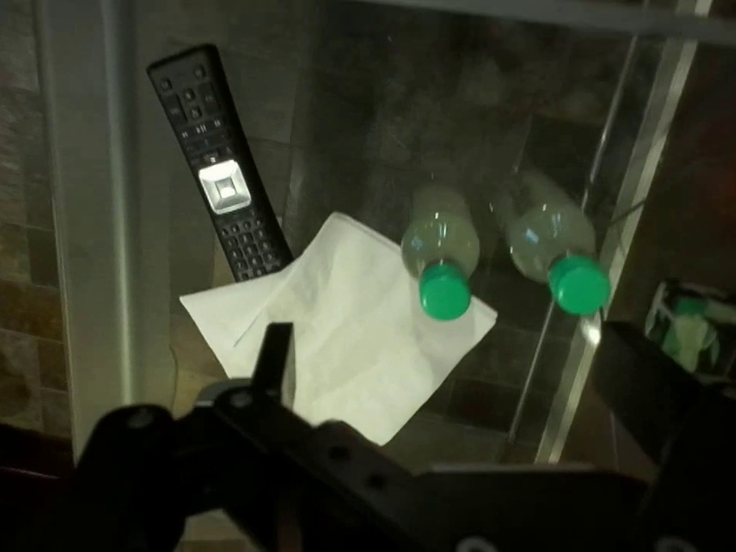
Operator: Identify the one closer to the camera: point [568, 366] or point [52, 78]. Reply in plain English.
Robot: It's point [52, 78].
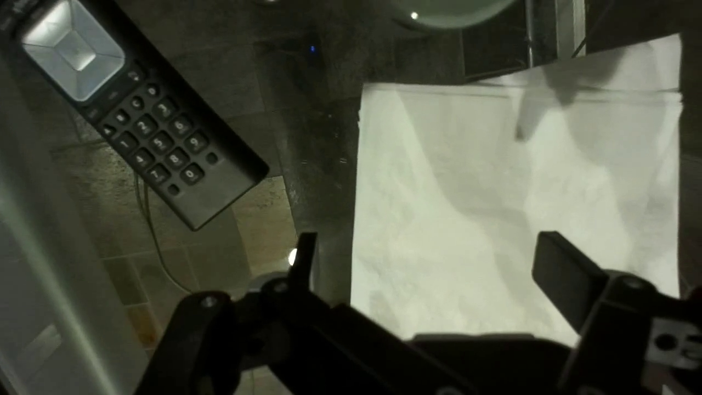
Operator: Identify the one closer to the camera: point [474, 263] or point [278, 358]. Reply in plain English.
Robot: It's point [278, 358].
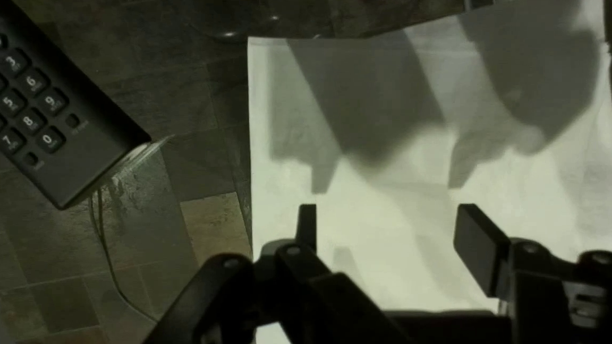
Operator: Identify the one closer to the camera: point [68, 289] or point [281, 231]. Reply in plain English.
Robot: It's point [281, 231].
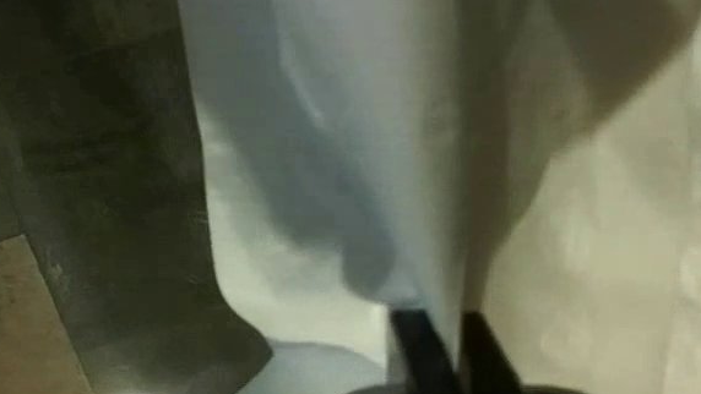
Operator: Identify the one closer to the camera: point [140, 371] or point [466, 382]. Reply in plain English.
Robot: It's point [466, 382].
